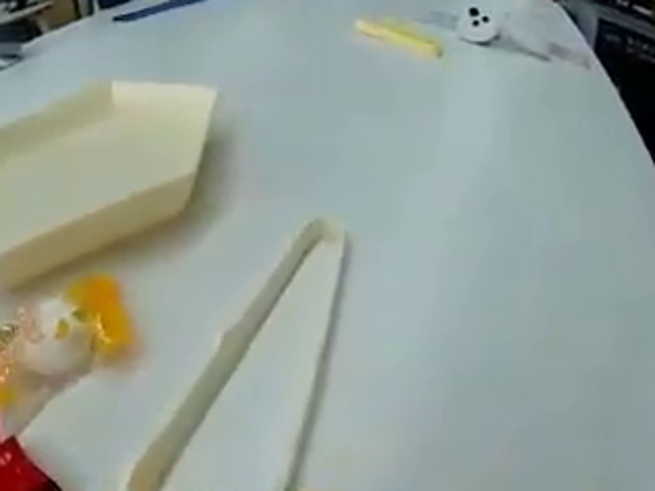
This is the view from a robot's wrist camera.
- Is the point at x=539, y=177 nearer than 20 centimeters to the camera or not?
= no
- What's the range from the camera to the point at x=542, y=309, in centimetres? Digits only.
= 17.6
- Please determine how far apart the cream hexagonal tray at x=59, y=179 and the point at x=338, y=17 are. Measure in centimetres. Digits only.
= 52.3
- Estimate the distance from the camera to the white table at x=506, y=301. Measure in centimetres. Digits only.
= 17.9
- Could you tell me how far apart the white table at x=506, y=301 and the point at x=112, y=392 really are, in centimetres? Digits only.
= 16.3
